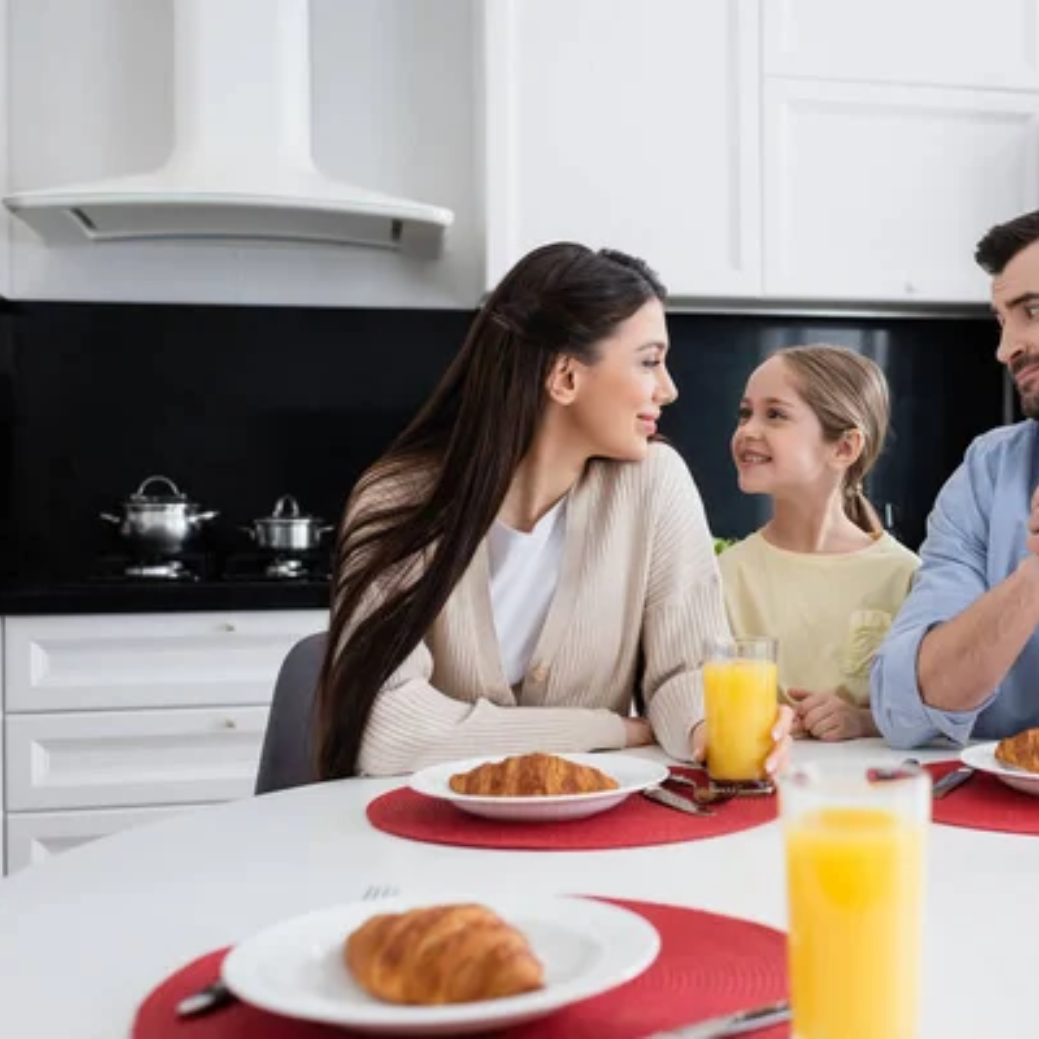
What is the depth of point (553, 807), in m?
1.209
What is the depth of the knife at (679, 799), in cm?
127.9
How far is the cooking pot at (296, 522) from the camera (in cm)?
325.1
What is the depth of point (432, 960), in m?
0.727
